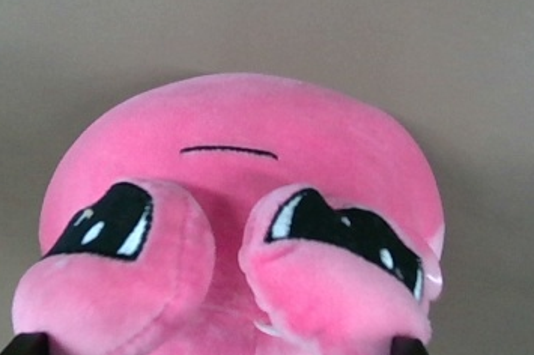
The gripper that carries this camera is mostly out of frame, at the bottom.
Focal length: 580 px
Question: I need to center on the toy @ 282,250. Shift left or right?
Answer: right

